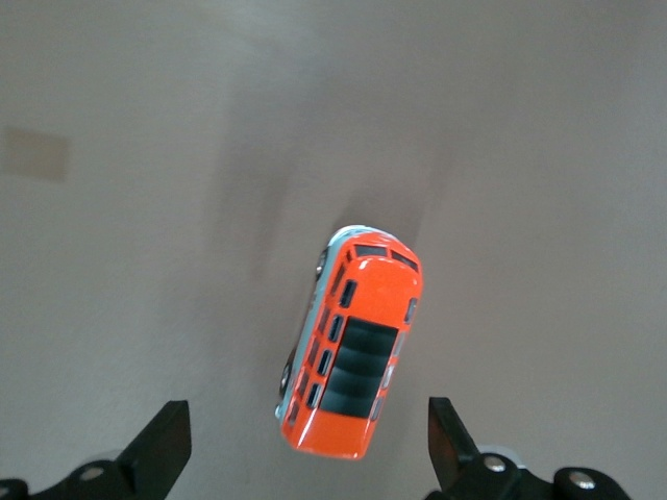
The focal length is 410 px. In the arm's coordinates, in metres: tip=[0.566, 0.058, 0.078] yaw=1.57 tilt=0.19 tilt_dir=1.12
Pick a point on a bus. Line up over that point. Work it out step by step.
Bus: pixel (354, 353)
Going straight down, the gripper lands at: (301, 359)
Error right in the image ≈ 0.025 m
Error up in the image ≈ 0.008 m
Image right, in the arm's axes = (cos(yaw), sin(yaw)) = (cos(1.57), sin(1.57)) = (0.001, 1.000)
Image up, in the arm's axes = (-sin(yaw), cos(yaw)) = (-1.000, 0.001)
Move = error right × image right + error up × image up = 0.025 × (0.001, 1.000) + 0.008 × (-1.000, 0.001) = (-0.008, 0.025) m
Goal = tip + move = (0.566, 0.058) + (-0.008, 0.025) = (0.558, 0.083) m
Length of the move = √((-0.008)² + 0.025²) = 0.026 m
Lined up before moving (within 0.02 m)? 0.026 ≥ 0.02, so no
